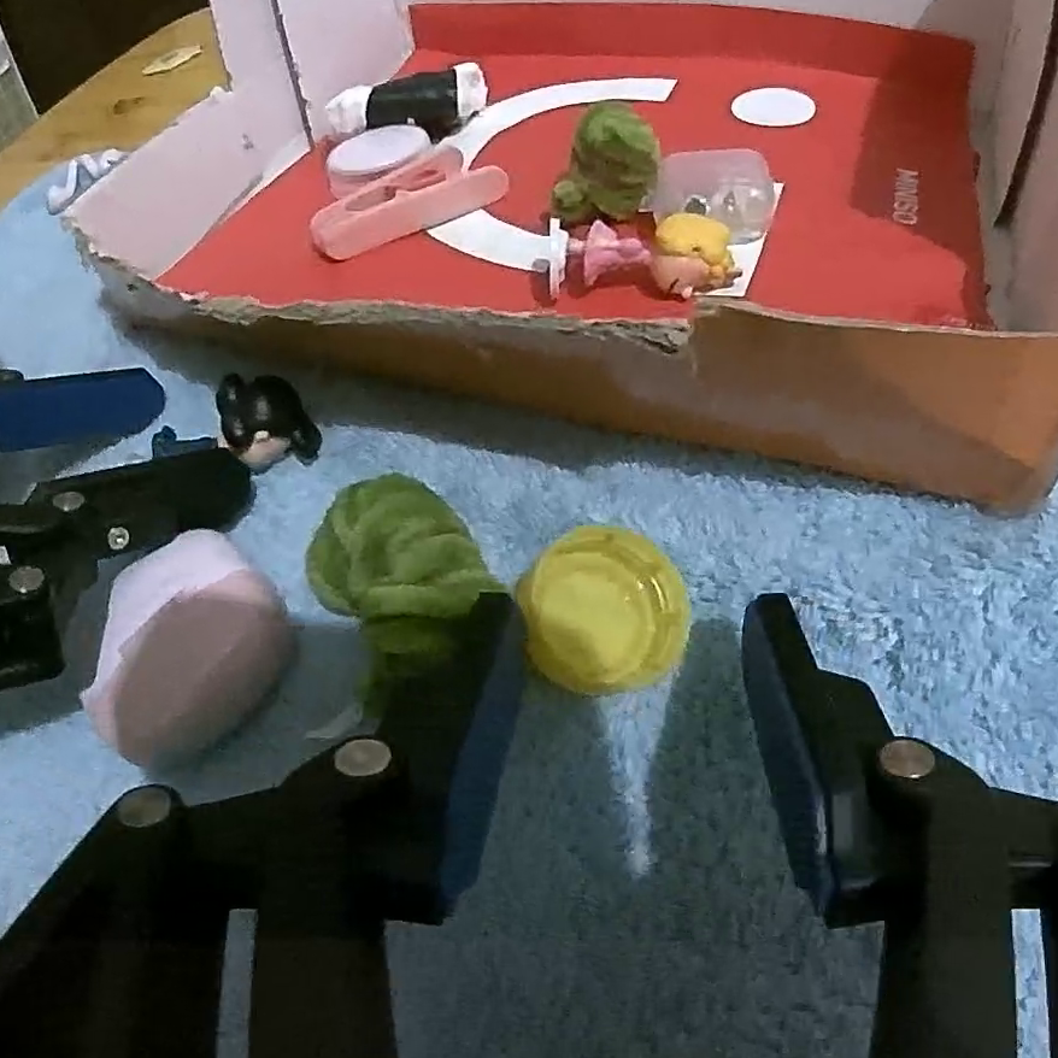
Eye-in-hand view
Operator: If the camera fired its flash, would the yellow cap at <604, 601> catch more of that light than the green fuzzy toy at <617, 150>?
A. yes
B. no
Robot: A
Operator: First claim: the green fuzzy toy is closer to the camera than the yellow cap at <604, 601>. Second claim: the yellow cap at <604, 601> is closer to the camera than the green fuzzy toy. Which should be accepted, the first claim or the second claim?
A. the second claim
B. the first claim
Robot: A
